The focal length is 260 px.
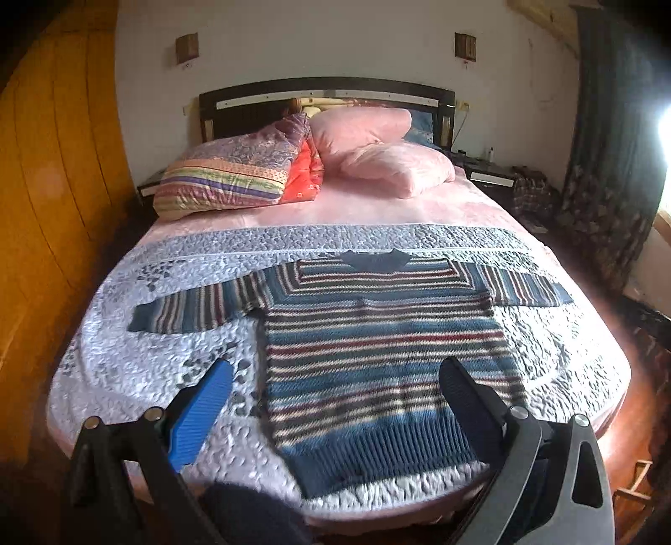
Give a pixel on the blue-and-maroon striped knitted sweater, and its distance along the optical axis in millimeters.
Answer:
(378, 336), 504 millimeters

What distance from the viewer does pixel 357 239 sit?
78.4 centimetres

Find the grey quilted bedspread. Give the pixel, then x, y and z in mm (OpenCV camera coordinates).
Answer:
(126, 356), at (-481, 166, 427)

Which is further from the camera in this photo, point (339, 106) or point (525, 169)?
point (525, 169)

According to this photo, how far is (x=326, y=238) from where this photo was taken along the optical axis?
2.563 feet

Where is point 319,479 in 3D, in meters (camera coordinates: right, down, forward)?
(-0.024, 0.288, 0.300)

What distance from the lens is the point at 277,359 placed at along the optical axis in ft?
1.498

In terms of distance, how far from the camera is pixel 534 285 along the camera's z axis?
0.620 m

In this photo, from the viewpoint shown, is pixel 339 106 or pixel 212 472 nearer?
pixel 212 472

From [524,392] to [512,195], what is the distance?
1.991 m

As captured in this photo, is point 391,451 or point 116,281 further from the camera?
point 116,281

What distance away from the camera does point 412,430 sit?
35.7 cm

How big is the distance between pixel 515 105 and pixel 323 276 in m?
2.375

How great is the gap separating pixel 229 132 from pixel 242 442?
6.325ft

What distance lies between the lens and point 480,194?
1.194 m

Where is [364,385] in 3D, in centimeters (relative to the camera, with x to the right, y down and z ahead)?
(4.9, 17.6, 42.3)

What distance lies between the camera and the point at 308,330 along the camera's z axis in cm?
50.9

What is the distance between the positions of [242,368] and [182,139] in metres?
2.017

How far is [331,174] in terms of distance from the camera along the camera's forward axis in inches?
45.22
